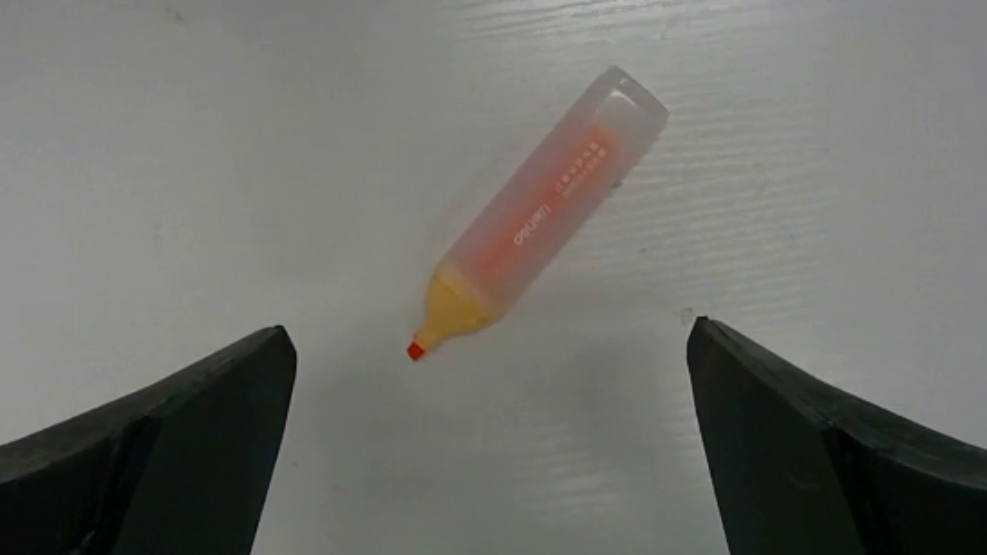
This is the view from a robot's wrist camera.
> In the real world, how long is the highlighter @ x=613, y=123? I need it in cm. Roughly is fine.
11
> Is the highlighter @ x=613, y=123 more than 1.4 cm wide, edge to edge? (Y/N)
Y.
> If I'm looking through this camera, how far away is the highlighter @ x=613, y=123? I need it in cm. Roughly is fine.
21
